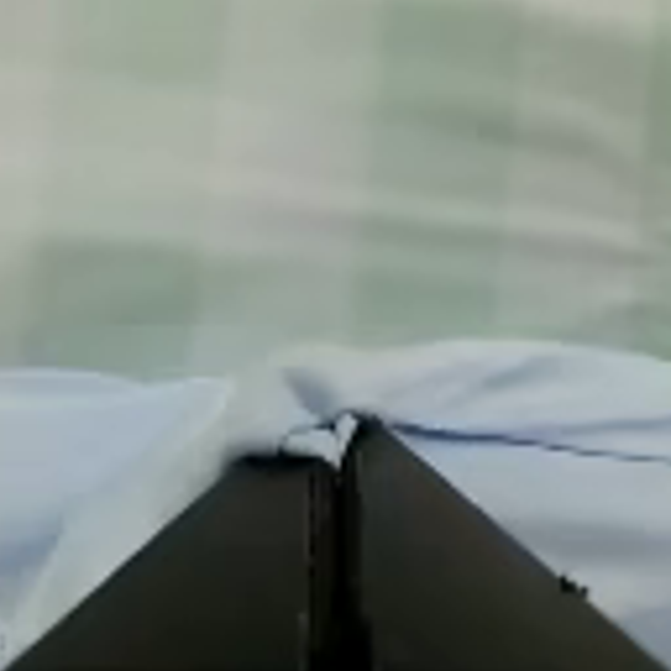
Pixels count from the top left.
does the point at (159, 55) sit further than 70 centimeters away from the lens
True or false? Answer: false
the depth at the point at (233, 76)? Reply in plain English. Answer: From the lens, the point at (233, 76) is about 30.5 centimeters away.
How far back from the lens is the point at (647, 212)? Reply in plain English. Answer: The distance from the camera to the point at (647, 212) is 34.1 centimeters.
what depth is the point at (369, 311) at
Reply in plain English. Answer: From the lens, the point at (369, 311) is about 31.7 centimeters away.
Find the distance between the point at (448, 212) and the camera. Reply in plain English. Answer: The distance from the camera to the point at (448, 212) is 32.2 centimeters.
Looking at this photo, what's the depth of the point at (364, 264)? Reply in plain English. Answer: The point at (364, 264) appears at a camera distance of 31.7 centimeters.
Guess how far the point at (123, 238) is from the lens. Reply in plain English. Answer: Relative to the camera, the point at (123, 238) sits at a depth of 29.8 centimeters.
